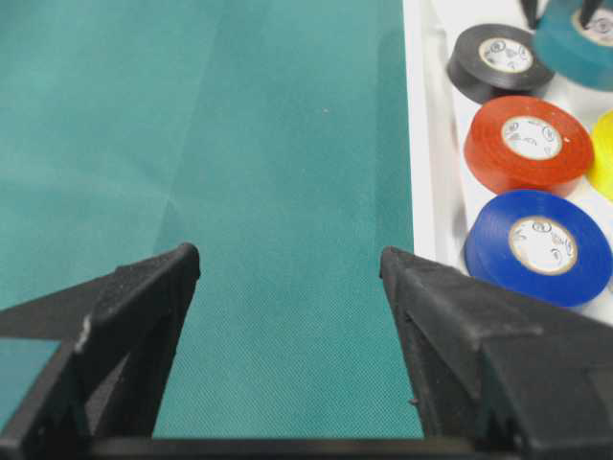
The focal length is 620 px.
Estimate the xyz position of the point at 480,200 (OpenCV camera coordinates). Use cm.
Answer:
(10.6, -2.3, 37.2)

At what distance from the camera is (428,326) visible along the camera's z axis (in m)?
0.117

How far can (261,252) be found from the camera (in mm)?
342

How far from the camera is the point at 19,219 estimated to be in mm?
344

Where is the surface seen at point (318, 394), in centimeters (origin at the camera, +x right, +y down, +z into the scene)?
(0.8, 7.4, 29.7)

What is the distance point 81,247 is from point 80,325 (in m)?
0.256

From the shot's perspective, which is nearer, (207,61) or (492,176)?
(492,176)

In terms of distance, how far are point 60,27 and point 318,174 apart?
0.223m

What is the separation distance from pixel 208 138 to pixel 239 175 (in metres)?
0.037

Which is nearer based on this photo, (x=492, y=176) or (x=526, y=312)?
(x=526, y=312)

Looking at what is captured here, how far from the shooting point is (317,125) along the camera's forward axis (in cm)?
40.2

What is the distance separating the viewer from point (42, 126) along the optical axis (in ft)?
1.265

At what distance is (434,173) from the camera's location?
1.243ft

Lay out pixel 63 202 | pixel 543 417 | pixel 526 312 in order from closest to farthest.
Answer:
pixel 543 417
pixel 526 312
pixel 63 202

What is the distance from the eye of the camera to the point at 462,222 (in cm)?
36.1

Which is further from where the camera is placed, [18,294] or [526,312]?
[18,294]

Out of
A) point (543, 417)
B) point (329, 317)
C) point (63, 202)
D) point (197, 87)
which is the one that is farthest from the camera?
point (197, 87)

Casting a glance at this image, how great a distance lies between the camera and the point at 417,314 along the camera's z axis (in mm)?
125

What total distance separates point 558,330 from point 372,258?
0.829 ft

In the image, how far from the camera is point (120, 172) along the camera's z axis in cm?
36.9

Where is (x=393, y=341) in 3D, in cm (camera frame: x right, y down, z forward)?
(4.6, 5.2, 31.6)

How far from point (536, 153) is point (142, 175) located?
238 millimetres

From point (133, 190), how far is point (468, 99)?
0.755 ft
